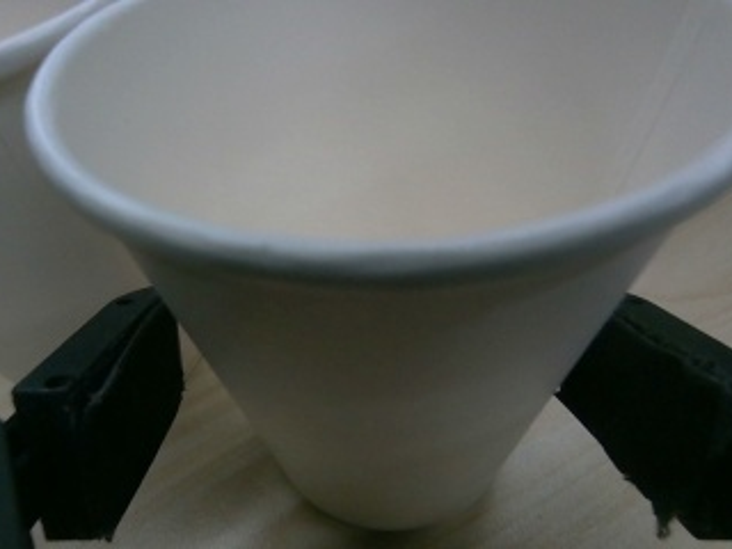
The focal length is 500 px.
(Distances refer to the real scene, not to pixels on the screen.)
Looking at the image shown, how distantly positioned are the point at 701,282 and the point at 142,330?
0.180 meters

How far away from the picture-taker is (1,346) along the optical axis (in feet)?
0.368

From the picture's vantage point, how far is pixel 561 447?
5.34 inches

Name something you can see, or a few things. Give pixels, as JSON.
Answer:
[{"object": "upright paper cup", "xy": [396, 284]}]

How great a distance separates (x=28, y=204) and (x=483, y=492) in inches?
4.62

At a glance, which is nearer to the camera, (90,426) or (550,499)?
(90,426)

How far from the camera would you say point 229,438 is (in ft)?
0.451

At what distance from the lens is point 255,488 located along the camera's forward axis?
0.419 feet

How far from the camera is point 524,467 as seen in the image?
132 millimetres

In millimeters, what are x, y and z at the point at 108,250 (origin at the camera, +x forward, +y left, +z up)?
(101, 54, 5)

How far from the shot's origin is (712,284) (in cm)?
17.5

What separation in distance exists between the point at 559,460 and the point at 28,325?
134mm

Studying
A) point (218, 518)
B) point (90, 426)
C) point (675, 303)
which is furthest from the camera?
point (675, 303)

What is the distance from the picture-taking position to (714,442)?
6.6cm

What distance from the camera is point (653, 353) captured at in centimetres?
7.2

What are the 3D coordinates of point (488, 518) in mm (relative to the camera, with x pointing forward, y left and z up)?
(123, -30, -60)

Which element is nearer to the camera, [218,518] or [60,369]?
[60,369]
